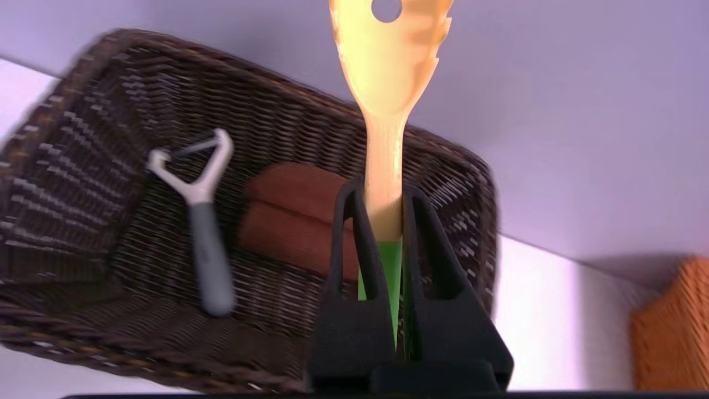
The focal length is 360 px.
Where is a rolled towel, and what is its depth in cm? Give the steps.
Pixel: (293, 215)
Endpoints: (282, 260), (300, 164)
Apparent span = √((300 - 282)² + (260 - 164)²) = 98 px
True span ≈ 7.1 cm
Distance from the camera = focal length · true span / apparent span = 360 · 7.1 / 98 = 26.1 cm
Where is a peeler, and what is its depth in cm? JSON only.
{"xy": [203, 210], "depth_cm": 27.5}
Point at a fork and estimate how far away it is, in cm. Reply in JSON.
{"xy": [388, 111], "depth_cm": 12.2}
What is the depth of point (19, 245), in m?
0.197
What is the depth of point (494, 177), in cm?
30.7
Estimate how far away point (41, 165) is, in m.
0.203
